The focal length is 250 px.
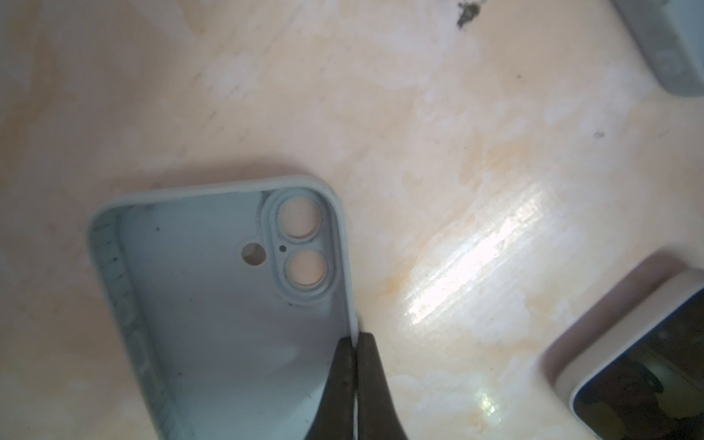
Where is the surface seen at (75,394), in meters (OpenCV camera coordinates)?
(-0.108, 0.063, 0.101)

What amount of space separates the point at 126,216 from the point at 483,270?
0.128 meters

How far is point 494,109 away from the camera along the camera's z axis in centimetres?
8.2

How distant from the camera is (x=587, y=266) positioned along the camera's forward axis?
99 mm

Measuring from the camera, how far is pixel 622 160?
0.292 feet

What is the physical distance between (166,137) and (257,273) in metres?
0.051

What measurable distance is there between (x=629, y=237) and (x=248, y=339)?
15.0cm

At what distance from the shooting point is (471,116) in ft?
0.271

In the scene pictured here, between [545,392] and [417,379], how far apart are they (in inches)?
2.30

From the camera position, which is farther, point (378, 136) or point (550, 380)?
point (550, 380)

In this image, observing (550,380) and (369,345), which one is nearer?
(369,345)

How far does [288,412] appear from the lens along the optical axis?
106 millimetres

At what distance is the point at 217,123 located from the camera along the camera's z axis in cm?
7.9

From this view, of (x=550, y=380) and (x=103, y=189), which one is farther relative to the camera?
(x=550, y=380)

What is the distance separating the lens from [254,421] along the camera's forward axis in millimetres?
107

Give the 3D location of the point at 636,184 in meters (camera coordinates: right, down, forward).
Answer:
(0.104, -0.012, 0.092)

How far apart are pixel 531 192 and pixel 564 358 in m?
0.072

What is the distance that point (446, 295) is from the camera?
0.099 m

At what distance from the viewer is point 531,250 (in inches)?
3.78

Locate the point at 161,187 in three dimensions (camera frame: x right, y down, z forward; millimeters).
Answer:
(-63, -10, 83)

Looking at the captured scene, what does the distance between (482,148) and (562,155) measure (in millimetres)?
29
